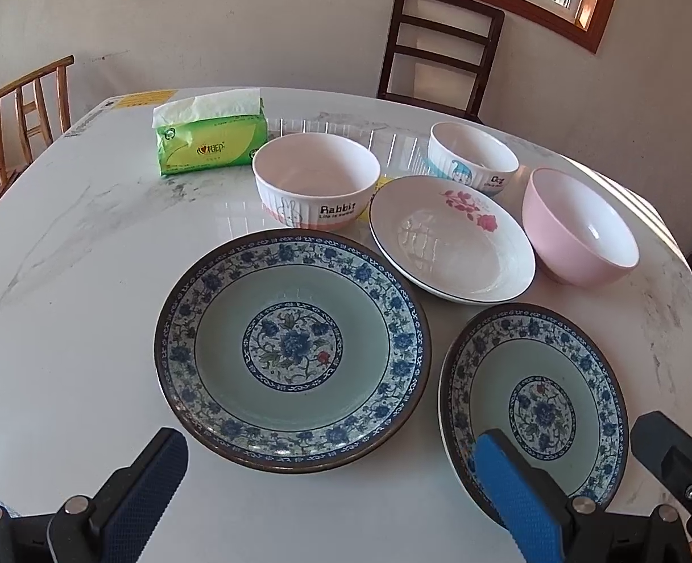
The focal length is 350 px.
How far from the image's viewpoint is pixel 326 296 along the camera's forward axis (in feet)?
0.912

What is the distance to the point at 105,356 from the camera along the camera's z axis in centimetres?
22.4

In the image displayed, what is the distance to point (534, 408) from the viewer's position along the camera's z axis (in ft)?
0.782

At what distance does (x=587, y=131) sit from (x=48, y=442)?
5.413 ft

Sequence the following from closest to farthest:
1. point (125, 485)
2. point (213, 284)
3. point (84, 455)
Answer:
point (125, 485) < point (84, 455) < point (213, 284)

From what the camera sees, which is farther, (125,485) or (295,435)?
(295,435)

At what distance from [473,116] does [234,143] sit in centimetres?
96.4

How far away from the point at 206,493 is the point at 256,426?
0.057 m

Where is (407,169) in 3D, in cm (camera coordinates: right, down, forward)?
(8.1, -14.7, 43.3)

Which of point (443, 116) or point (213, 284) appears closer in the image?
point (213, 284)

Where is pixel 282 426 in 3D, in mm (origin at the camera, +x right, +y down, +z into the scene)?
(-41, 93, 208)

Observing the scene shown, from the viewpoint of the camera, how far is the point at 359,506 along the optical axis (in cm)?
18.7

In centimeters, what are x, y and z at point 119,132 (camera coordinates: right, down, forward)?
(-36.5, -26.0, 45.2)

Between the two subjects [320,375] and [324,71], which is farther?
[324,71]

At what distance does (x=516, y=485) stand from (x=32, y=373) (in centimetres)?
34.1

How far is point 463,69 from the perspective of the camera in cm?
94.2

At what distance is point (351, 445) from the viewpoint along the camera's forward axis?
0.196m

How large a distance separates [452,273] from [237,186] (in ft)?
0.809

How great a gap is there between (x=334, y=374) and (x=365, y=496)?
88 millimetres

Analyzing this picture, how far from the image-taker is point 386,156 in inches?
17.59

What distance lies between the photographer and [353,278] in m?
0.288

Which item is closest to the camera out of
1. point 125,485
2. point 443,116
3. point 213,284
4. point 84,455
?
point 125,485

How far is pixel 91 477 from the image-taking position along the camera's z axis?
0.165 m
